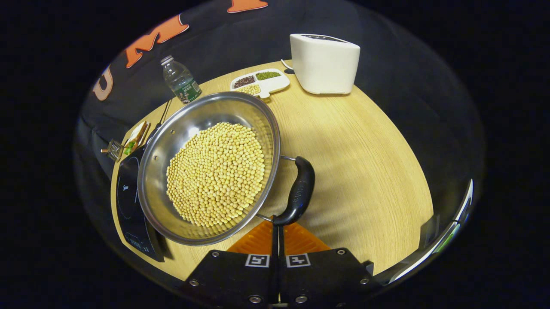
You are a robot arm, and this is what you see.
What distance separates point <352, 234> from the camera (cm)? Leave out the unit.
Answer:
13.6
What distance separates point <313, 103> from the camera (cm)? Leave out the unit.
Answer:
26.2
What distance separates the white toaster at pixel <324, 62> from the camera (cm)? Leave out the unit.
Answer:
18.1
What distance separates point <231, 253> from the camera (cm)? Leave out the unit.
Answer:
6.2
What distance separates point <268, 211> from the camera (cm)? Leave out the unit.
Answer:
17.2
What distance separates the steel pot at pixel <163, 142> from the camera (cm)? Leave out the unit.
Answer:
21.4
